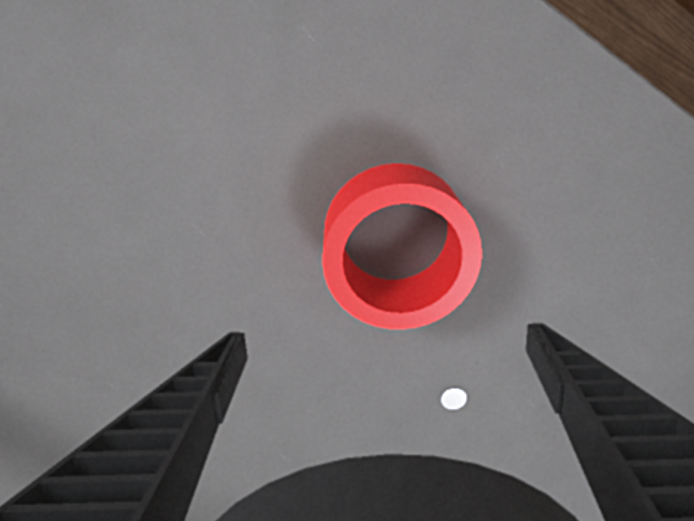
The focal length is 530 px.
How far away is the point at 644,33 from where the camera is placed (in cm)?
106.2

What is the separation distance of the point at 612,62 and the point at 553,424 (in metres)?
0.296

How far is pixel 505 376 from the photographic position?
42.8cm

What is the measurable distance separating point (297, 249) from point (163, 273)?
3.80 inches

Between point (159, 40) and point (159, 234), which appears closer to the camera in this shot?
point (159, 40)

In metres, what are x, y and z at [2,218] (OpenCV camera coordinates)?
(-0.229, -0.029, 0.366)

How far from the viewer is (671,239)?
0.379 m

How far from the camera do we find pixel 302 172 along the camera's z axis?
35.5 centimetres

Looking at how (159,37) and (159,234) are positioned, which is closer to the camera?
(159,37)

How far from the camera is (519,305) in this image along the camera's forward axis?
401 millimetres

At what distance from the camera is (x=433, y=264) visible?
0.383 meters

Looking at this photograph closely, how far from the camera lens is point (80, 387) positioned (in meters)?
0.424

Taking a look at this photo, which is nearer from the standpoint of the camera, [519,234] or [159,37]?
[159,37]

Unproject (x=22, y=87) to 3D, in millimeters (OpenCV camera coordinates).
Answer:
(-197, -106, 330)

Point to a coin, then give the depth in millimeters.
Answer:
(453,398), 434 millimeters

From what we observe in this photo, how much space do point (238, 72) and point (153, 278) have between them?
0.159 meters

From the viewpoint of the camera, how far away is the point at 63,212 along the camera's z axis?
1.196 ft

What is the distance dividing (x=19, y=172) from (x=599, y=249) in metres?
0.403
